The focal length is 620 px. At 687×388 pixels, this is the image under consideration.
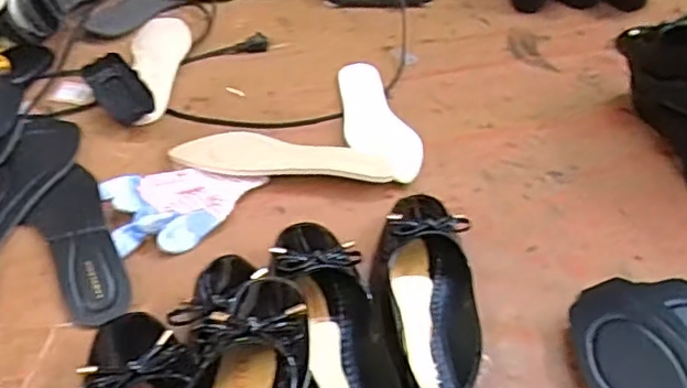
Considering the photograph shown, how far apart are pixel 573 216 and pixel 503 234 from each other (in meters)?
0.085

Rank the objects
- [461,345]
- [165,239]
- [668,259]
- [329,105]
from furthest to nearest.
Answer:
[329,105], [668,259], [165,239], [461,345]

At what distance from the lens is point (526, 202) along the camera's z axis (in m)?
0.663

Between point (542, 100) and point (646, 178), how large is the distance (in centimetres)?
17.5

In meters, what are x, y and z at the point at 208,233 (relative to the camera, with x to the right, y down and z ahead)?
(-0.125, 0.036, 0.574)

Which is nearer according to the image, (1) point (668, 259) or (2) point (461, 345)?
(2) point (461, 345)

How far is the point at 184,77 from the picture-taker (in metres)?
0.782

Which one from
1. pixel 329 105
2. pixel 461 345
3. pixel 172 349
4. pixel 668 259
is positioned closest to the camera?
pixel 172 349

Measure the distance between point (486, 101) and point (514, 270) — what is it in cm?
29.2

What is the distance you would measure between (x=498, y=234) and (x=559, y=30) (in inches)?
19.82

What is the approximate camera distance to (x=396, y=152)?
0.685 m

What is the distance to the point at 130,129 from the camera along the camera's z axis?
694mm

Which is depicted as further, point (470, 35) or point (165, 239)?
point (470, 35)

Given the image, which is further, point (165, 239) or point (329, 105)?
point (329, 105)

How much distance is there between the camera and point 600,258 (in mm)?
608

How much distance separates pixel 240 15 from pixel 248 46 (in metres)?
0.075

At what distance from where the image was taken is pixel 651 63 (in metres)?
0.757

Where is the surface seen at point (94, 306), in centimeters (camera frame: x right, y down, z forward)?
(-20.4, 9.2, 50.6)

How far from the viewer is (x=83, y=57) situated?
76.7 centimetres

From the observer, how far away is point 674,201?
693 mm

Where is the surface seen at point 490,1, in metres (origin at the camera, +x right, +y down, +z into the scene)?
(0.242, -0.316, 1.019)

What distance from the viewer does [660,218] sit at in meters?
0.665

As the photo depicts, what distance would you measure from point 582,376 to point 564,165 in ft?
0.928
